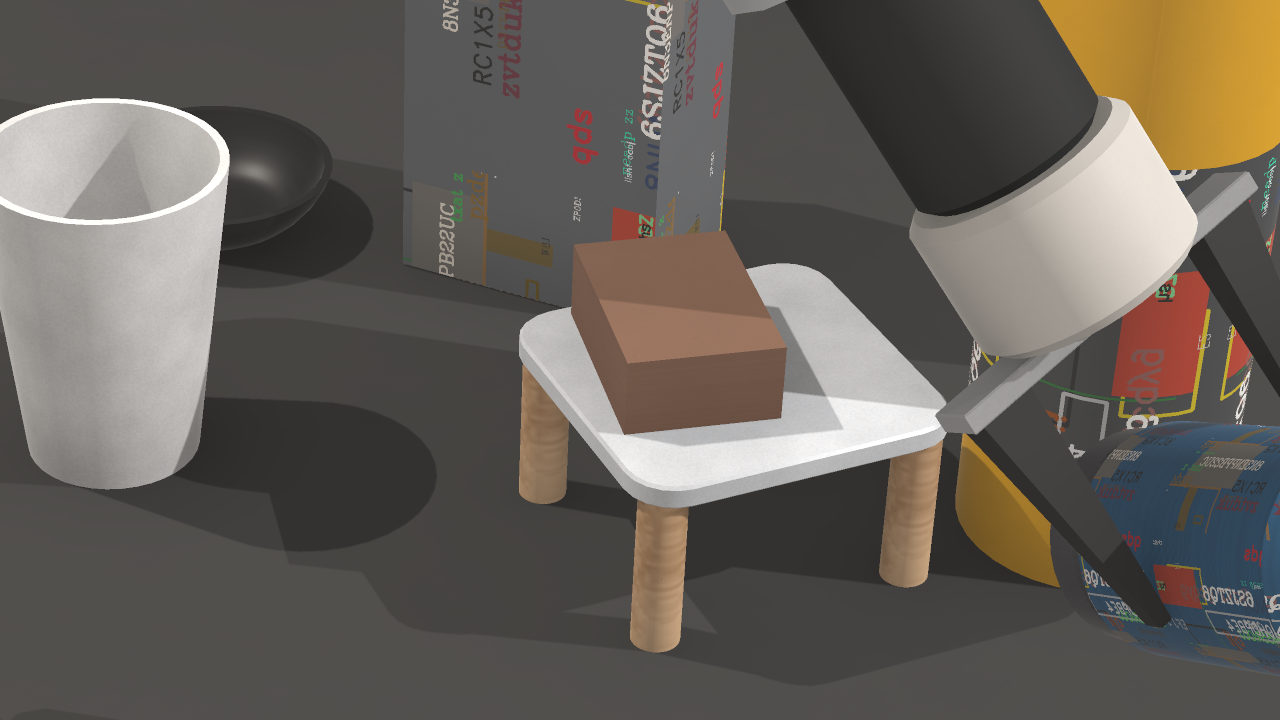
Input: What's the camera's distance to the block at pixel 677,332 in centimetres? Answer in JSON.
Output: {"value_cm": 102.9}
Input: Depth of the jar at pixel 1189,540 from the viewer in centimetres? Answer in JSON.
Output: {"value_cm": 85.0}
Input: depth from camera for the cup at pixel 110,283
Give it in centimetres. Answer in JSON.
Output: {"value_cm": 104.6}
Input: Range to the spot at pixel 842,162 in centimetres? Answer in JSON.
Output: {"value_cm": 130.2}
